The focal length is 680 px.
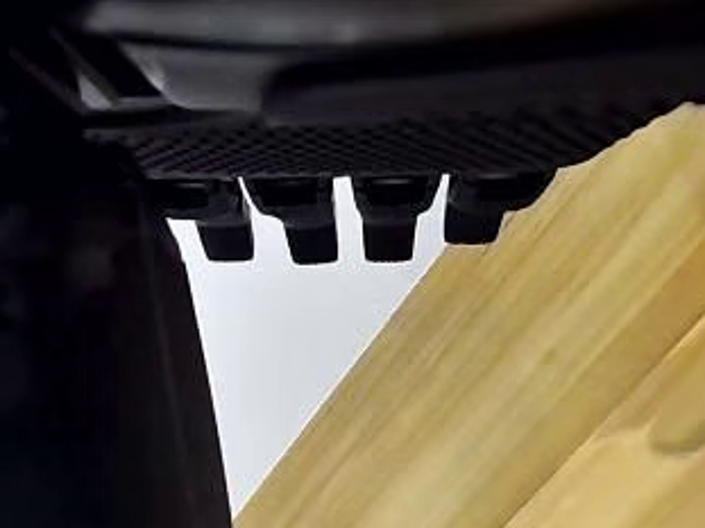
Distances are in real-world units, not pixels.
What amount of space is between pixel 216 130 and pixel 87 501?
33 millimetres

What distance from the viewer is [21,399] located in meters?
0.048

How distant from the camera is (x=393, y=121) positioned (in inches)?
2.42

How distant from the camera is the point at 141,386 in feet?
0.185

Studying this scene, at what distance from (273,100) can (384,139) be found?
1.8 centimetres

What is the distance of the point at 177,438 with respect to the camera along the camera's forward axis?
61 mm

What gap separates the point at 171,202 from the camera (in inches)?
3.34

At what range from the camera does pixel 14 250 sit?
48 millimetres

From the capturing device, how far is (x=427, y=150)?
0.072 metres

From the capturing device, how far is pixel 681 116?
17.7 centimetres

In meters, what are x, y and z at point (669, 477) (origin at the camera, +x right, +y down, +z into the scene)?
(0.056, 0.038, 0.121)

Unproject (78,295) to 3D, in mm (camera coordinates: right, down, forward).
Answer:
(-21, 2, 51)

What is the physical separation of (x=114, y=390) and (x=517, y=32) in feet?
0.134

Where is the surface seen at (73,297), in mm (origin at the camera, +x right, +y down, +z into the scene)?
(-21, 3, 50)

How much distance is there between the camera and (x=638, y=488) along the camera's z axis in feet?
0.422
